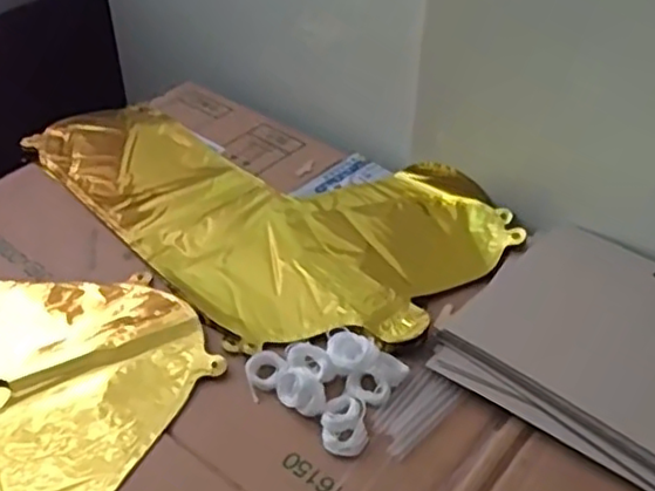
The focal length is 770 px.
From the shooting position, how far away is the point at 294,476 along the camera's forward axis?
44.8 centimetres

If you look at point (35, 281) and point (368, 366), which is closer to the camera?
point (368, 366)

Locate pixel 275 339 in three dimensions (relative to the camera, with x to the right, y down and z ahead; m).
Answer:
(-0.036, 0.065, 0.528)

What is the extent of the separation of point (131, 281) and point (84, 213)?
0.310 feet

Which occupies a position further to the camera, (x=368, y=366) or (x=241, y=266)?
(x=241, y=266)

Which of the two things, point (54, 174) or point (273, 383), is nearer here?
point (273, 383)

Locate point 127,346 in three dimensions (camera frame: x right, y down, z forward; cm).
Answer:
(-13.6, 6.9, 51.6)

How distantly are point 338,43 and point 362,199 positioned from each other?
1.439 ft

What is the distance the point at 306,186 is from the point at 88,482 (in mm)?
325

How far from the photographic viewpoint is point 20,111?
1.134 m

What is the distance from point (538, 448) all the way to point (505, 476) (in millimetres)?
32

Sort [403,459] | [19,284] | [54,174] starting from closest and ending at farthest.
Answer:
[403,459] < [19,284] < [54,174]

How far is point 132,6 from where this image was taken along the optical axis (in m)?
0.977

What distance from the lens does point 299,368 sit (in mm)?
488

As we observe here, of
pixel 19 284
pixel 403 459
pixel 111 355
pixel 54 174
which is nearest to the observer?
pixel 403 459

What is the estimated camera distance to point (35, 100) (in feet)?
3.783

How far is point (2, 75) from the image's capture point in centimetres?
107.2

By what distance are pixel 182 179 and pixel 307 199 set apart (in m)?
0.112

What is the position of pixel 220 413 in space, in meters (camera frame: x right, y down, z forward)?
(-0.068, 0.107, 0.483)

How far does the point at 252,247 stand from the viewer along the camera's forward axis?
60.7 cm

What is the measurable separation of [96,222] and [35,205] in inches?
2.45

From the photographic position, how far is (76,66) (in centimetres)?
118.8

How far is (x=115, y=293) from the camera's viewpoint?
0.558 meters
